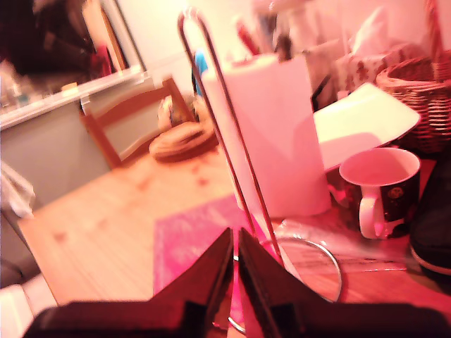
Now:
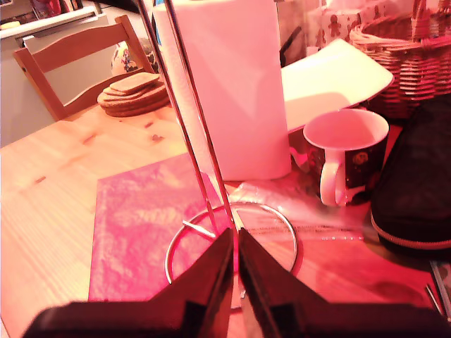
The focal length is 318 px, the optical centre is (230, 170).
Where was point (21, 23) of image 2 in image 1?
[78, 84]
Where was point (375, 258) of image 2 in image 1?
[418, 288]
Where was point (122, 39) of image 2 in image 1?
[167, 95]
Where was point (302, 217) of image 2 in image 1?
[345, 251]
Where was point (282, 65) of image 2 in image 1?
[314, 110]
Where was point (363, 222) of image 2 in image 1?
[405, 254]
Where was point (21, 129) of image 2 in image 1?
[76, 178]
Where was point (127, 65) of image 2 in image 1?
[171, 115]
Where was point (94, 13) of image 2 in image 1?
[140, 75]
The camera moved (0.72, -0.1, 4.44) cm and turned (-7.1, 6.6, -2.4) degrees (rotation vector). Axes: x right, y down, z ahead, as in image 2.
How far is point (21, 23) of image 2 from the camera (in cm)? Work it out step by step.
In image 1: (78, 84)
Lens distortion: small
Without the rotation = (78, 84) rotated by (7.1, -6.6, 2.4) degrees = (27, 25)
Disparity in x = 27 - 21 = 6 px, too small to triangulate
Estimated depth ≈ 172.0 cm
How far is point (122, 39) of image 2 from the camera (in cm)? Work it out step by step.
In image 1: (167, 95)
Lens distortion: small
Without the rotation = (167, 95) rotated by (7.1, -6.6, 2.4) degrees = (129, 45)
Disparity in x = 129 - 122 = 7 px, too small to triangulate
Estimated depth ≈ 92.5 cm
